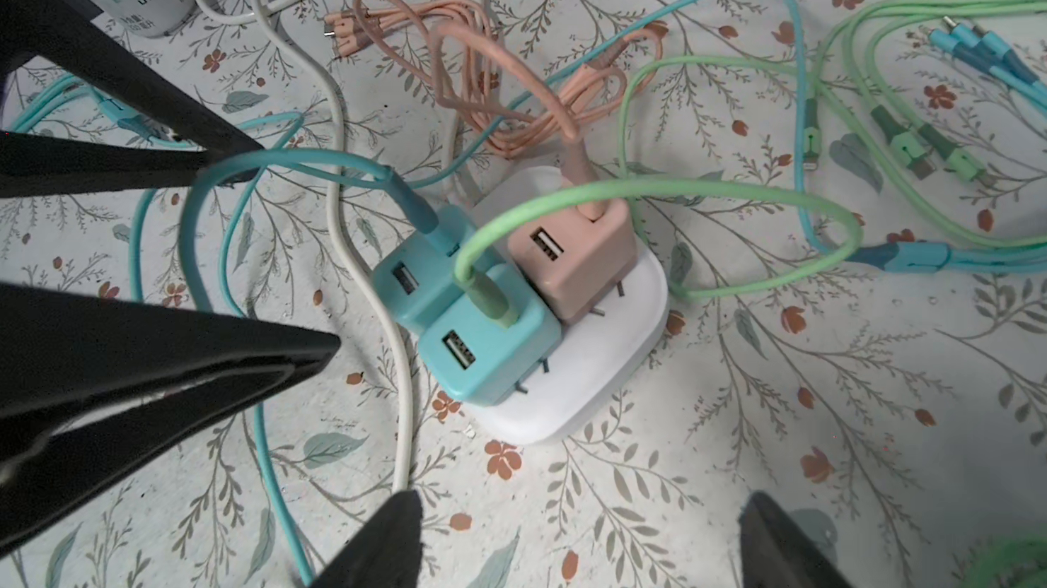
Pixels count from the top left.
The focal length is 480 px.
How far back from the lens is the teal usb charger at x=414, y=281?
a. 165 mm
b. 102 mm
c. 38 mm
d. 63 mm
a.

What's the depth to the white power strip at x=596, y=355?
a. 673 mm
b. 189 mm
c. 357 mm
b.

